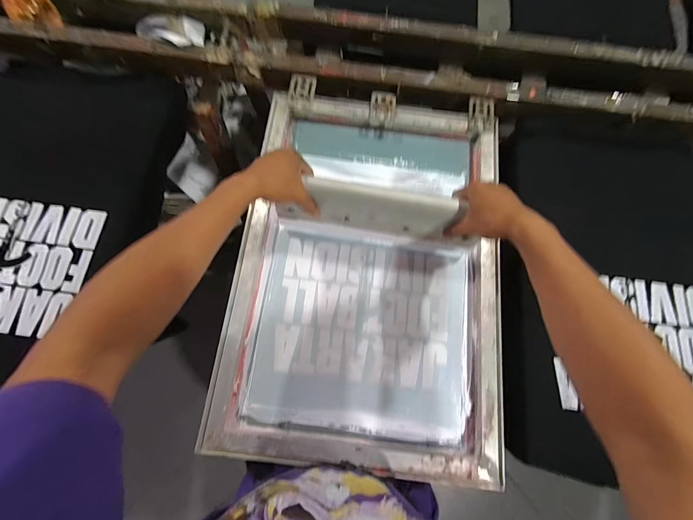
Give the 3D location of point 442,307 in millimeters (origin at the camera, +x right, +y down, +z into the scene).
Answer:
(175, 86, 552)

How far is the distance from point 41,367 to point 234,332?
11.21 inches

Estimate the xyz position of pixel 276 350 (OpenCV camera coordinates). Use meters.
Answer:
(-0.120, 0.154, 0.522)

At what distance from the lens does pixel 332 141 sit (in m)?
0.63

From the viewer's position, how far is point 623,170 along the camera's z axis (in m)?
0.82

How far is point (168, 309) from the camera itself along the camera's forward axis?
1.055ft

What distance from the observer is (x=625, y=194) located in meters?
0.81

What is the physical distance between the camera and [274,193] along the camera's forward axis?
416 mm

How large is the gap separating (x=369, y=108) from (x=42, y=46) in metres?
0.71

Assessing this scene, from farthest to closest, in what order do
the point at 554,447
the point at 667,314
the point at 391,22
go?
the point at 391,22 → the point at 667,314 → the point at 554,447

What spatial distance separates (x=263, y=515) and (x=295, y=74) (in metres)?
0.72

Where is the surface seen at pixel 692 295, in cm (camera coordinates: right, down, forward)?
(64.1, 6.6, 56.4)

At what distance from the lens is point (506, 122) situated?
66.2 cm

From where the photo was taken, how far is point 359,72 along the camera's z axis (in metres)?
0.64

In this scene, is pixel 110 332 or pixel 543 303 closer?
pixel 110 332

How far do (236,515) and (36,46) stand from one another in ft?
3.13

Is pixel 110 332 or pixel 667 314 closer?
pixel 110 332

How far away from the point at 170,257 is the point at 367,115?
1.585ft

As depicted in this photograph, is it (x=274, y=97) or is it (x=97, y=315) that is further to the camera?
(x=274, y=97)

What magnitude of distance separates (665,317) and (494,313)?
32.9 centimetres

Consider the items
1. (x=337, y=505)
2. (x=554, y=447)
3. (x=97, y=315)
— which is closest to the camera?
(x=97, y=315)

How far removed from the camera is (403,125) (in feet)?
2.06

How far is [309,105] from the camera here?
629mm
